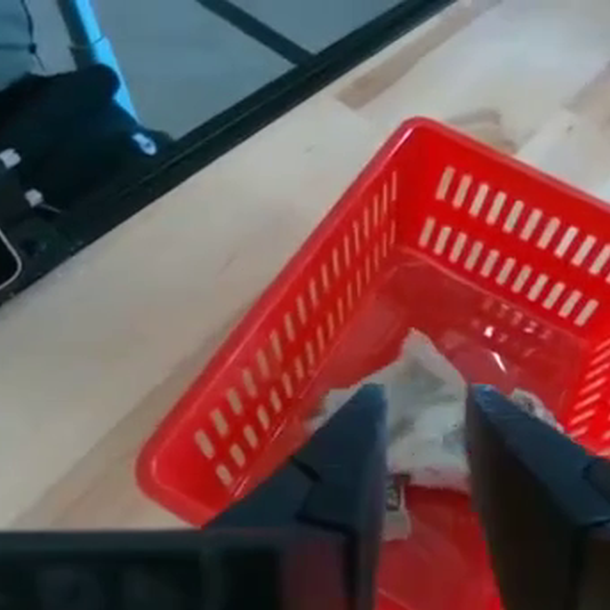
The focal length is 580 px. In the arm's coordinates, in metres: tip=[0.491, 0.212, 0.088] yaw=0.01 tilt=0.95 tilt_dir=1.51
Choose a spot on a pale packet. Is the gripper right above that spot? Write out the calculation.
Pale packet: at (422, 418)
Going straight down, the gripper lands at: (388, 527)
Error right in the image ≈ 0.009 m
Error up in the image ≈ 0.031 m
Image right, in the arm's axes = (cos(yaw), sin(yaw)) = (cos(0.01), sin(0.01)) = (1.000, 0.010)
Image up, in the arm's axes = (-sin(yaw), cos(yaw)) = (-0.010, 1.000)
Move = error right * image right + error up * image up = 0.009 * (1.000, 0.010) + 0.031 * (-0.010, 1.000) = (0.009, 0.031) m
Goal = tip + move = (0.491, 0.212) + (0.009, 0.031) = (0.500, 0.243) m
Distance to move = sqrt(0.009^2 + 0.031^2) = 0.032 m
Lined up (within 0.02 m)? 0.032 >= 0.02, so no
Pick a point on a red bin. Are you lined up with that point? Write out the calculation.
Red bin: at (271, 401)
Going straight down, the gripper lands at: (388, 527)
Error right in the image ≈ -0.039 m
Error up in the image ≈ 0.034 m
Image right, in the arm's axes = (cos(yaw), sin(yaw)) = (cos(0.01), sin(0.01)) = (1.000, 0.010)
Image up, in the arm's axes = (-sin(yaw), cos(yaw)) = (-0.010, 1.000)
Move = error right * image right + error up * image up = -0.039 * (1.000, 0.010) + 0.034 * (-0.010, 1.000) = (-0.039, 0.034) m
Goal = tip + move = (0.491, 0.212) + (-0.039, 0.034) = (0.452, 0.246) m
Distance to move = sqrt((-0.039)^2 + 0.034^2) = 0.052 m
Lined up (within 0.02 m)? 0.052 >= 0.02, so no
